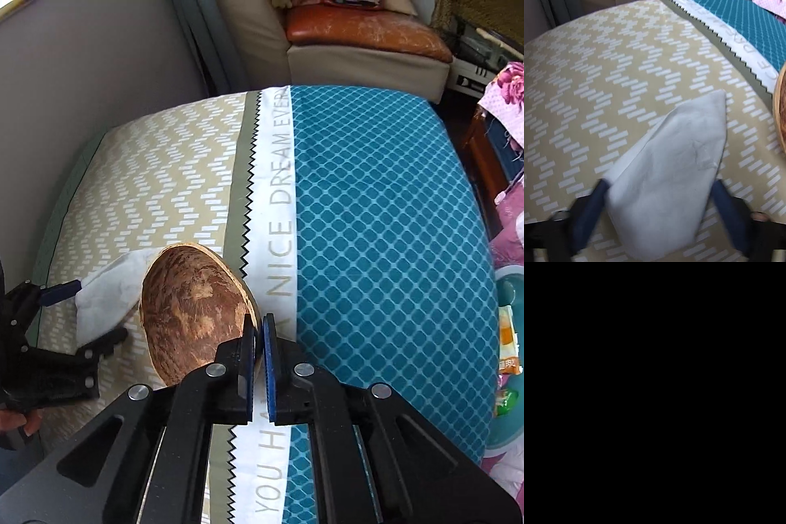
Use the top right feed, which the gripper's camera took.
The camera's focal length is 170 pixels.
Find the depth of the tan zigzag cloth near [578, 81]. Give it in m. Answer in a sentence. I'd say 0.166 m.
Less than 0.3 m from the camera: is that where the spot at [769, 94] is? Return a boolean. True
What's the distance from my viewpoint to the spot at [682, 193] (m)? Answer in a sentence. The spot at [682, 193] sits about 0.114 m away.
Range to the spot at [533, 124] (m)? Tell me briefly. About 0.146 m.
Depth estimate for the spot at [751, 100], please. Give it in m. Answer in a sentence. It's about 0.153 m away.
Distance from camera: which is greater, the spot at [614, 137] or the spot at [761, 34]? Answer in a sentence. The spot at [761, 34] is more distant.
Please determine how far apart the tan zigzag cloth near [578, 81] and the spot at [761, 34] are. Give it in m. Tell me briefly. ~0.279 m
